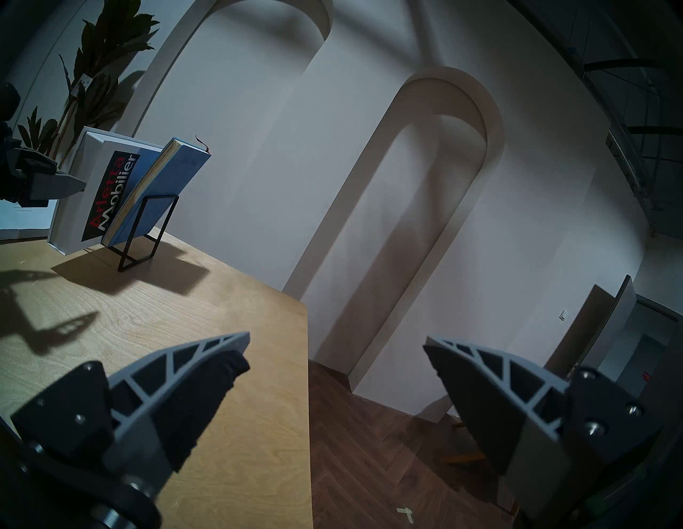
Query: How much farther into the scene does the spot at pixel 576,328 lie than the spot at pixel 426,401?
Result: 0.35 m
Query: Estimate how far from the lens the spot at pixel 370,346 is.
Result: 1.89 m
Query: Report the depth value at the spot at pixel 519,244.
Result: 1.71 m
Query: What depth would a depth sensor at the camera report for the spot at pixel 525,347?
Result: 2.23 m
Query: Has the spot at pixel 366,67 got more than 0.6 m of space between it and the camera? True or false?
Result: true
